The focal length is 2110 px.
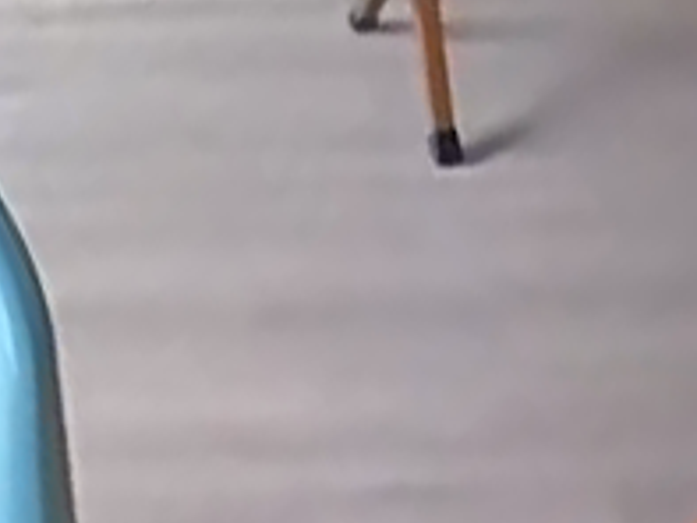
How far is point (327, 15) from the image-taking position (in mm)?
2557

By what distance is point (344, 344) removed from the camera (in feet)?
6.298

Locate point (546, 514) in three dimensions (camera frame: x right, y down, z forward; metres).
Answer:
(0.158, 0.202, 1.698)

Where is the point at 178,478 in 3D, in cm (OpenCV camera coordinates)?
(-13.3, 17.1, 165.1)

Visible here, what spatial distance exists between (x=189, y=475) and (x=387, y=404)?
244 mm

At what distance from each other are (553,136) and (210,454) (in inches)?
32.38

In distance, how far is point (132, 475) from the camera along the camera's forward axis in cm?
162.7

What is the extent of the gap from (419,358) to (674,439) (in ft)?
0.819

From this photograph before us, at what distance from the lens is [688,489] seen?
69.01 inches

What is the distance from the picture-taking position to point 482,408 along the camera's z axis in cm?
185.0

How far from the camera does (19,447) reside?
1030 mm

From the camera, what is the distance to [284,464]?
5.588ft

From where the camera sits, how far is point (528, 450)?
1777mm

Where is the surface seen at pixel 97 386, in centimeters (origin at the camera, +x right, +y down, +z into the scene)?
(-20.8, 10.4, 173.5)

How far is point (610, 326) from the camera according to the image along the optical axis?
2.001 meters
